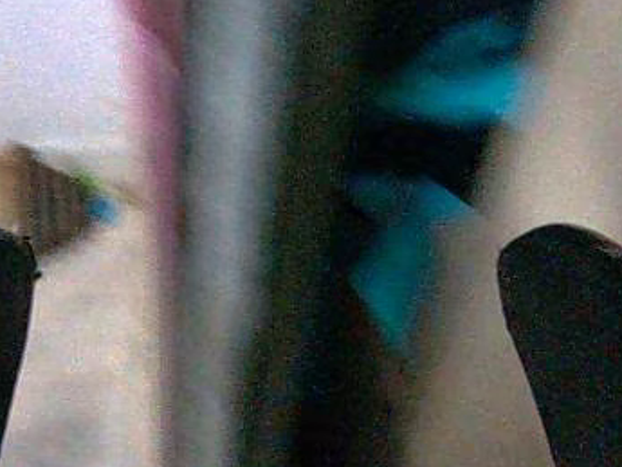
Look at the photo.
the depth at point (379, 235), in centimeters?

roughly 47.4 cm

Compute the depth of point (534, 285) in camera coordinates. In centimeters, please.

roughly 10.1 cm

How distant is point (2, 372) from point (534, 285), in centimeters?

roughly 6.9 cm

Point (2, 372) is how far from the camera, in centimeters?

roughly 8.7 cm

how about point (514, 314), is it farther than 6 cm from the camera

yes

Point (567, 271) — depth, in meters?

roughly 0.092 m

